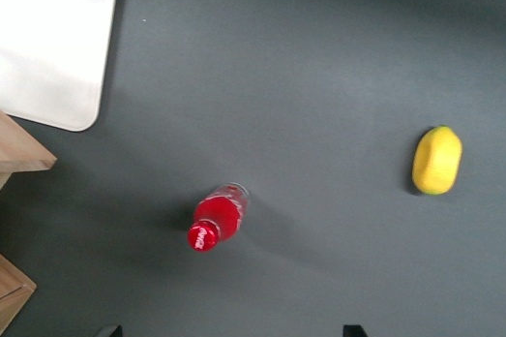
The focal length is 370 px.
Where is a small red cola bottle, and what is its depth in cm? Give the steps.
Pixel: (217, 218)
Edge pixels: (194, 210), (239, 225)
Apparent span = √((239 − 194)² + (225 − 210)²) = 47 px
Physical span ≈ 5.2 cm
Depth = focal length × physical span ÷ apparent span = 370 × 5.2 ÷ 47 = 40.9 cm
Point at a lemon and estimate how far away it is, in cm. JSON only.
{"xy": [436, 159], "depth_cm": 44.6}
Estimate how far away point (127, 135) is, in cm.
52.8
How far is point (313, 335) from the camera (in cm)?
56.2
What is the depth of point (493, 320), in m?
0.53
